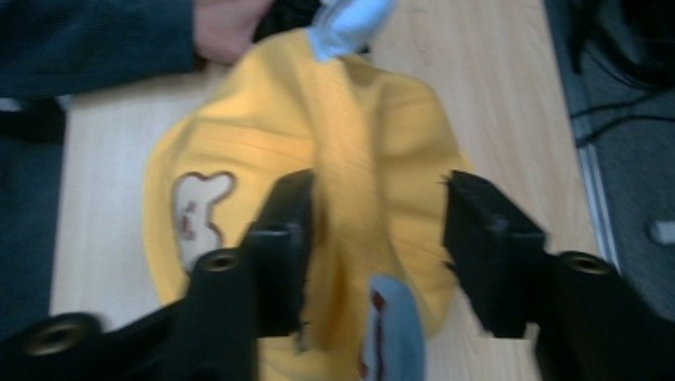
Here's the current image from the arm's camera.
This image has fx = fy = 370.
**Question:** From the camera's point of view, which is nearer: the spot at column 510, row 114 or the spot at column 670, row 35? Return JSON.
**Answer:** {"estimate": "spot at column 510, row 114"}

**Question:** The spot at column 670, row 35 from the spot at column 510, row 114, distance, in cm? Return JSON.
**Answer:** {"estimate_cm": 104.2}

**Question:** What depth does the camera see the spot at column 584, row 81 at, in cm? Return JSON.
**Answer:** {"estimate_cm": 128.7}

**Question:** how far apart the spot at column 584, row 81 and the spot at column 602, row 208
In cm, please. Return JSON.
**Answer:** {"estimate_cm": 45.4}

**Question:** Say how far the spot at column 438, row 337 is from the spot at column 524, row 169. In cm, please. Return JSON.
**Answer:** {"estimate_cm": 23.6}

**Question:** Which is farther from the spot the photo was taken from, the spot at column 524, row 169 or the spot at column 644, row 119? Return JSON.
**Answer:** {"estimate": "spot at column 644, row 119"}

